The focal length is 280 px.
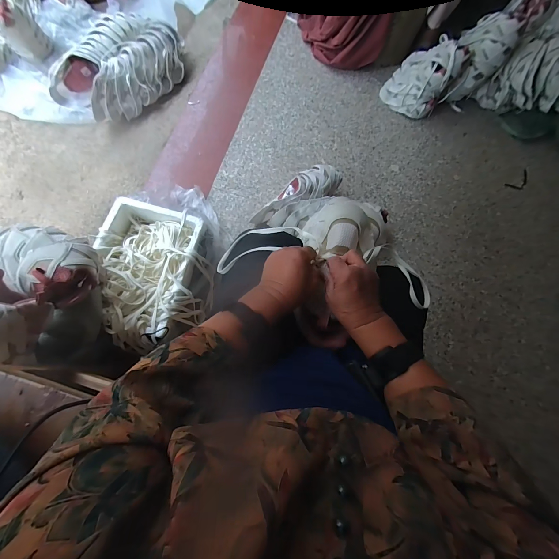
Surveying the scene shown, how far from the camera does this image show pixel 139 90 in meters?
1.061

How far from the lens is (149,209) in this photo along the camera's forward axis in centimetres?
78.8

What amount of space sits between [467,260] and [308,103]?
894 millimetres

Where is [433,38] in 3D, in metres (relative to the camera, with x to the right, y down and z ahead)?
(0.680, -1.064, 1.218)

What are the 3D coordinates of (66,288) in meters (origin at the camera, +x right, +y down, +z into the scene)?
(-0.446, 0.020, 0.577)

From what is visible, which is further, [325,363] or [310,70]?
[310,70]

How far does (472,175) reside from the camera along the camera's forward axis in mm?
1147

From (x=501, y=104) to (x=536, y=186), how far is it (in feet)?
1.272

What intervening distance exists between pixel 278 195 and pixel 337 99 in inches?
22.03

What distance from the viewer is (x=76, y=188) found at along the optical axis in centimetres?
100.1

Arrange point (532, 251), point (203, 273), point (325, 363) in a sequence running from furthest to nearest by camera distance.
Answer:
point (532, 251)
point (203, 273)
point (325, 363)

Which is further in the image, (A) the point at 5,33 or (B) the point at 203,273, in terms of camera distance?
(A) the point at 5,33

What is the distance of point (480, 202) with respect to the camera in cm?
110.4

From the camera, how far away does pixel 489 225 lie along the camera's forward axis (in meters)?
1.080

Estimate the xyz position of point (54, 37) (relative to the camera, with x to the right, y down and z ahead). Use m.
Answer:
(-1.041, -1.119, 1.279)

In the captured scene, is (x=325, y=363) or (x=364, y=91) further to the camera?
(x=364, y=91)

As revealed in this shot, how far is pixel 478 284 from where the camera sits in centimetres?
98.1

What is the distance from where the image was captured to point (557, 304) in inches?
39.81

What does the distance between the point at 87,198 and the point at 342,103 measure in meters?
1.079

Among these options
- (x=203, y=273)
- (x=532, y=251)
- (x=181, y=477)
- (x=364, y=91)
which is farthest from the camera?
(x=364, y=91)

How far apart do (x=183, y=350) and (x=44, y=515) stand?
156mm

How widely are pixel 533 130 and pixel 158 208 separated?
1600 millimetres

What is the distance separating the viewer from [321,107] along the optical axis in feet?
3.829
